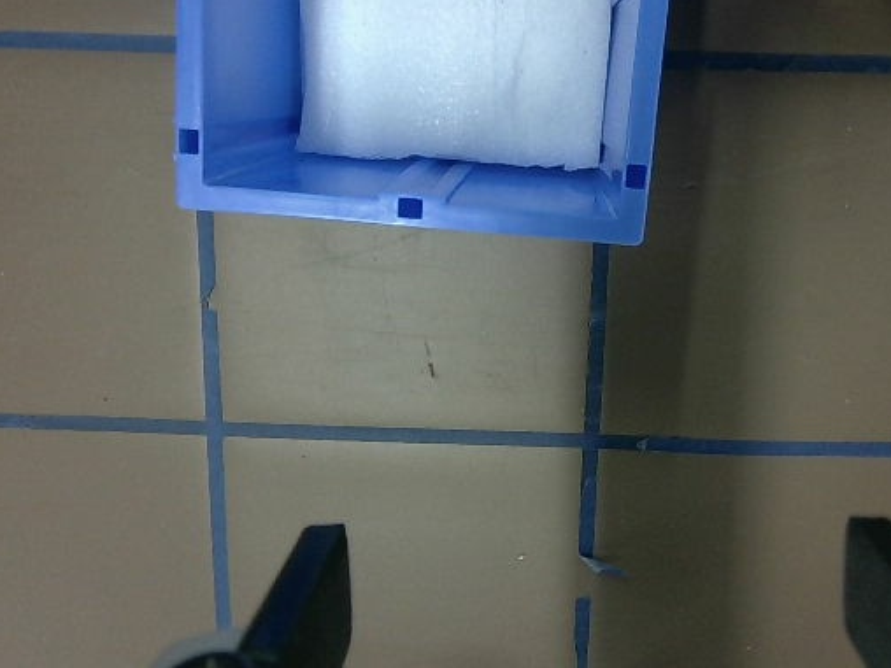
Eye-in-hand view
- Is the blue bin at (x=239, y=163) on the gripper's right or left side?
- left
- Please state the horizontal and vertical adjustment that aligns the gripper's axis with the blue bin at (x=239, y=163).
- left by 14.9 cm; up by 7.2 cm
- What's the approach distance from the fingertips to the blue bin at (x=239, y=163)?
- 23.0 cm
